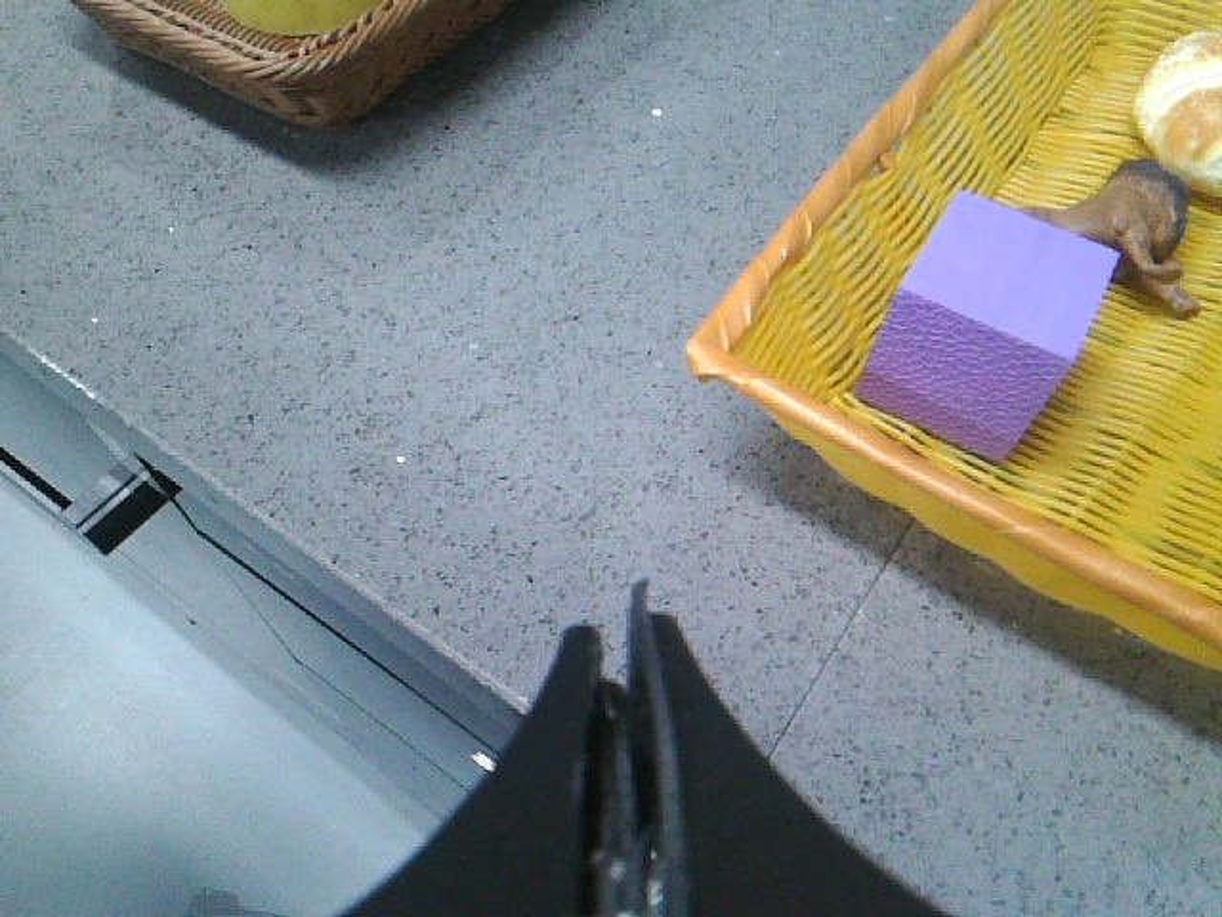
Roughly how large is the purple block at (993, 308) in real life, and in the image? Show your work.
Physical size: about 8.1 cm
Edge pixels: (937, 433), (1034, 219)
Apparent size = sqrt((1034 - 937)^2 + (433 - 219)^2) = 235 px
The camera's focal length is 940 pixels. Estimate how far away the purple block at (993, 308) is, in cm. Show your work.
Distance from the camera = focal length * physical size / apparent size = 940 * 8.1 / 235 = 32.4 cm
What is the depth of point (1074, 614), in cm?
32.9
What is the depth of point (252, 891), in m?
1.045
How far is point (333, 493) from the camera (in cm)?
36.4
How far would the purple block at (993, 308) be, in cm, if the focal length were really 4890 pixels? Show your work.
Distance from the camera = focal length * physical size / apparent size = 4890 * 8.1 / 235 = 168.5 cm
